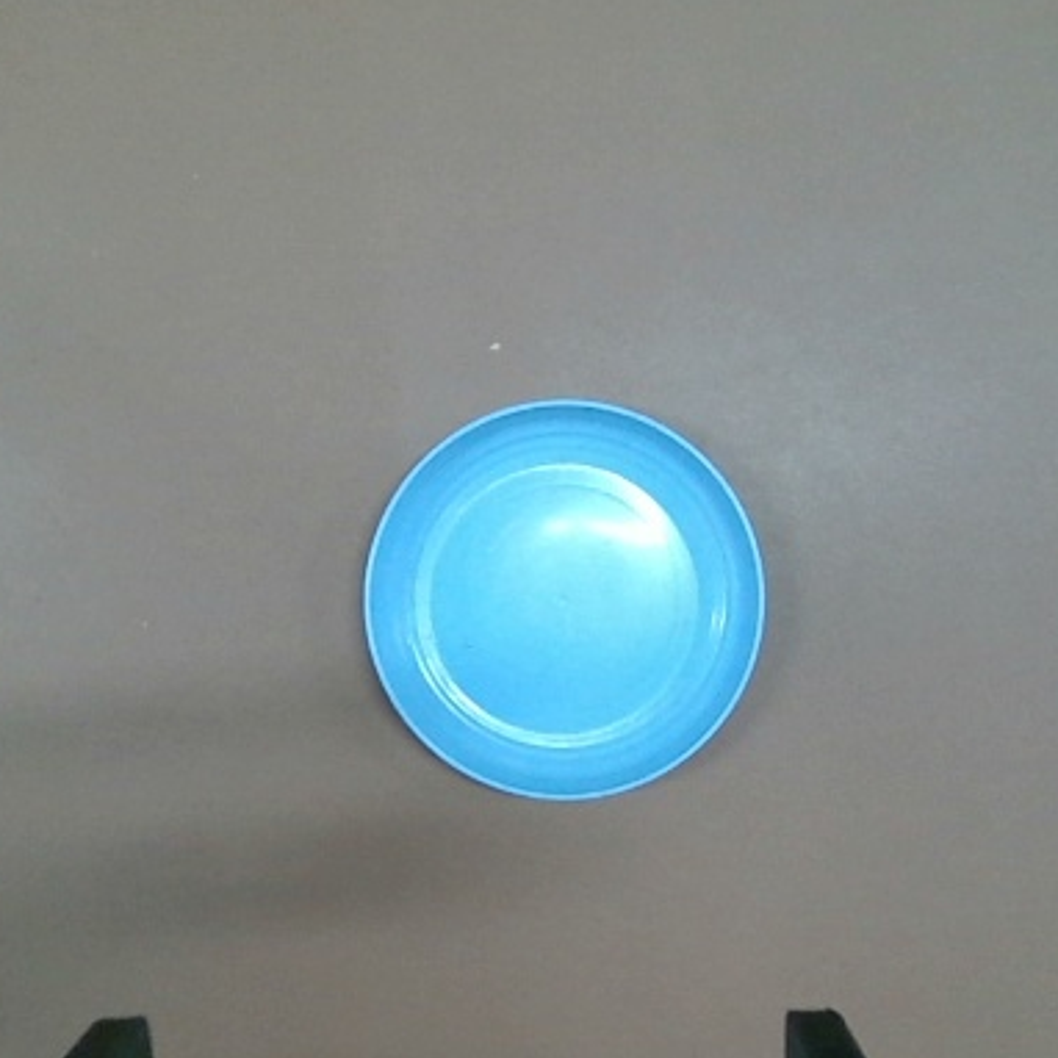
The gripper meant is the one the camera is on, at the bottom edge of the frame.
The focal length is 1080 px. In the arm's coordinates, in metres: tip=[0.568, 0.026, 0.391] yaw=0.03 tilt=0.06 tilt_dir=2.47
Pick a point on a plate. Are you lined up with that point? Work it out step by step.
Plate: pixel (566, 599)
Going straight down, the gripper lands at: (548, 700)
Offset right in the picture ≈ 0.010 m
Offset up in the picture ≈ 0.051 m
Picture right, in the arm's axes = (cos(yaw), sin(yaw)) = (cos(0.03), sin(0.03)) = (1.000, 0.030)
Picture up, in the arm's axes = (-sin(yaw), cos(yaw)) = (-0.030, 1.000)
Move = offset right × picture right + offset up × picture up = 0.010 × (1.000, 0.030) + 0.051 × (-0.030, 1.000) = (0.008, 0.051) m
Target = tip + move = (0.568, 0.026) + (0.008, 0.051) = (0.576, 0.077) m
Length of the move = √(0.008² + 0.051²) = 0.052 m
Lined up (within 0.02 m)? 0.052 ≥ 0.02, so no
